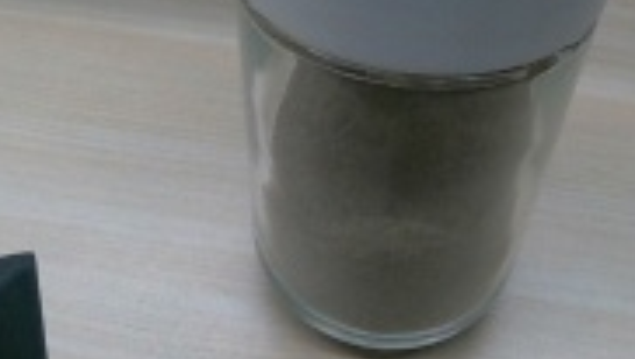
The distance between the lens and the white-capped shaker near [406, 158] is 11.8 centimeters.
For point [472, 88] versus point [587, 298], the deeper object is point [587, 298].
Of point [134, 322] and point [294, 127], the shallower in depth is point [294, 127].
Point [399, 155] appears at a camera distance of 11.8 centimeters.
